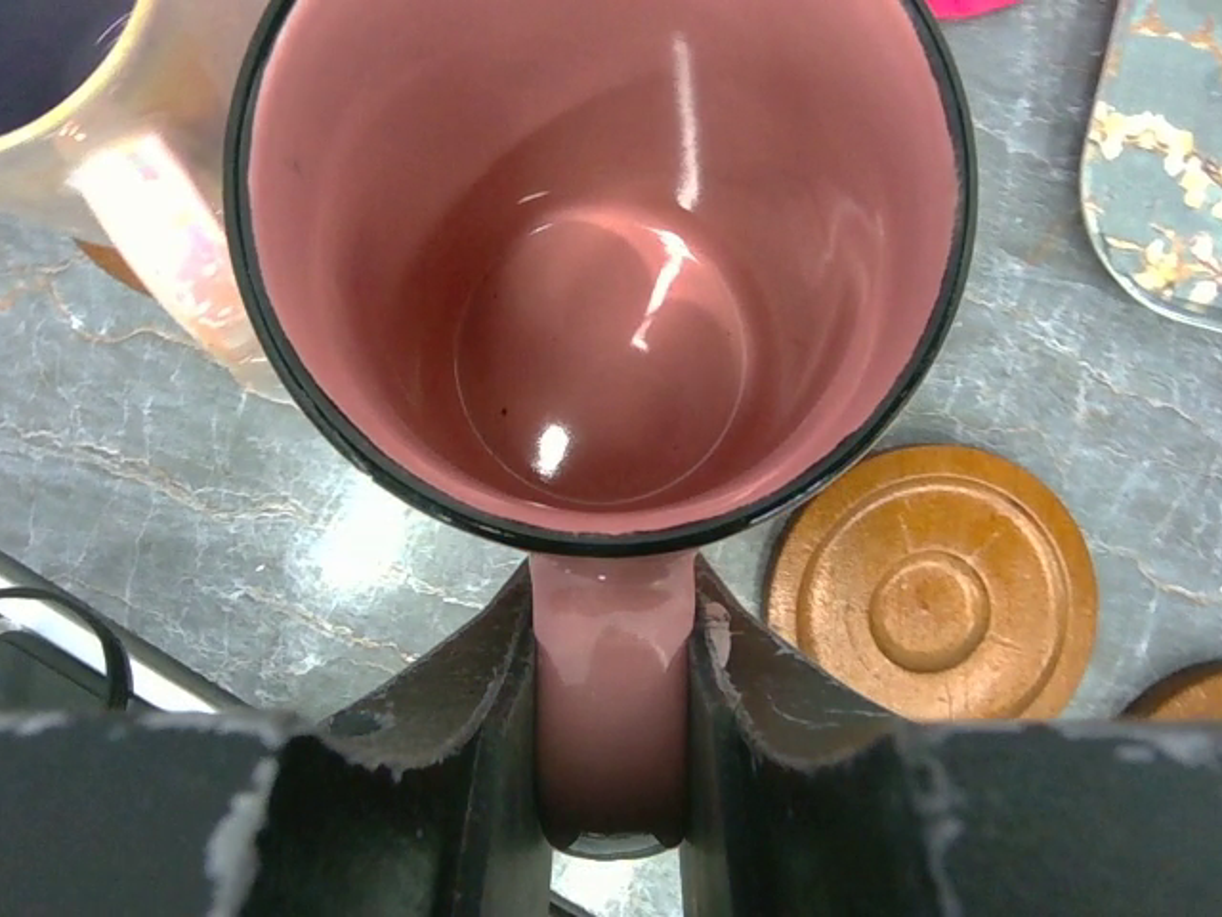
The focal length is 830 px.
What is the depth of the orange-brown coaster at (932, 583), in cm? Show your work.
Actual size ~ 10.6 cm
Edge pixels: (772, 583), (1095, 583)
Size in pixels = 1095 - 772 = 323 px
Distance from the camera = focal length * actual size / size in pixels = 830 * 10.6 / 323 = 27.2 cm
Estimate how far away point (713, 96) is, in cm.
12.2
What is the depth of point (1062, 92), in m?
0.268
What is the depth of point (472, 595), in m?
0.268
